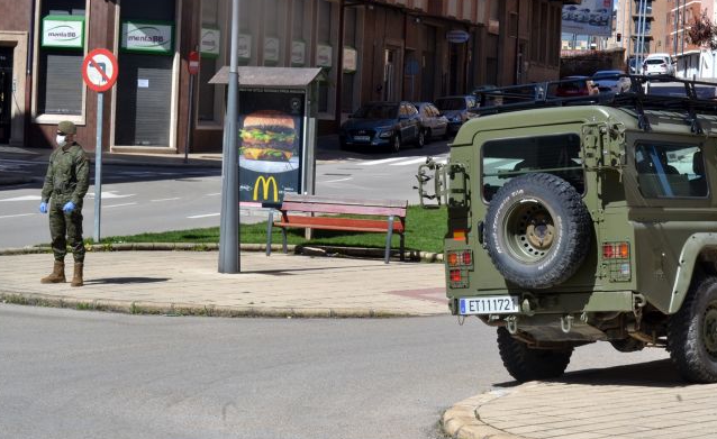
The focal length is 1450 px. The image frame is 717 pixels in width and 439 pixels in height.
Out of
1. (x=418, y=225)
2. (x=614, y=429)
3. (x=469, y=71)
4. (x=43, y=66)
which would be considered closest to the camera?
(x=614, y=429)

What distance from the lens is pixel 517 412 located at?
9.04 metres

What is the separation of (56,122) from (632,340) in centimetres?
3598

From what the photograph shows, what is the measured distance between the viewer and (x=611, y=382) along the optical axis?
10555 millimetres

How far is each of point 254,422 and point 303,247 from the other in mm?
12621

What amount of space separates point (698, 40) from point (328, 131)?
19.1 metres

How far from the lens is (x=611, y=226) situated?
998 centimetres

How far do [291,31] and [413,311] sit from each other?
3747cm

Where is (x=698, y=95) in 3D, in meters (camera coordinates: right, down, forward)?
(2.70, -0.98, 11.53)

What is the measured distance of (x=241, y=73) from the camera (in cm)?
2296

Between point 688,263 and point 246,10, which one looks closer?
point 688,263

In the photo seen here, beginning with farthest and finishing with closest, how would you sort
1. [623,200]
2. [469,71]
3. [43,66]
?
[469,71], [43,66], [623,200]

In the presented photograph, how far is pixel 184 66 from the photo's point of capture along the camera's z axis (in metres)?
45.5

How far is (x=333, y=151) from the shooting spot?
50.8 metres

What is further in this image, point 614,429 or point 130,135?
point 130,135

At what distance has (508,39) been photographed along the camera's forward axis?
7746 cm

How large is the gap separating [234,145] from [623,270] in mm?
9079

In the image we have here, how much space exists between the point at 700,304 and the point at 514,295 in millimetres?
1323

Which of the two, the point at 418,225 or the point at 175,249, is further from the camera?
the point at 418,225

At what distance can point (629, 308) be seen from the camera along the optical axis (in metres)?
9.88

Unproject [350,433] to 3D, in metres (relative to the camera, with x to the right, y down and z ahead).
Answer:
(-0.05, 1.29, 8.73)

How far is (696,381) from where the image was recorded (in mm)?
10316

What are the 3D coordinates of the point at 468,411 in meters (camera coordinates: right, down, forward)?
(0.69, 1.20, 9.08)
